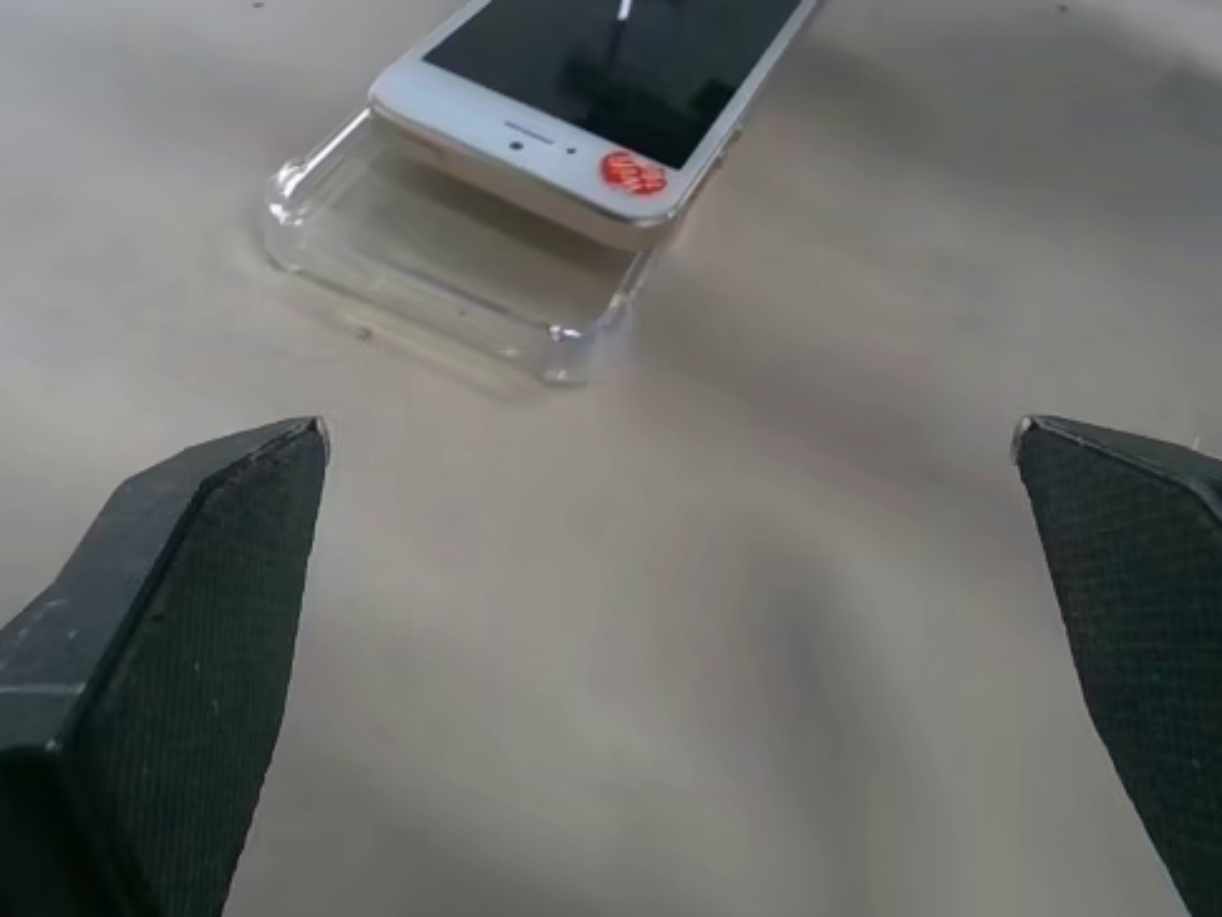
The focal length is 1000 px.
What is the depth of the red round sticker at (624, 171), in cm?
15.2
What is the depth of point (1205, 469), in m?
0.08
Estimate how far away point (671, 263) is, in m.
0.17
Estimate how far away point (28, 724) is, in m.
0.06
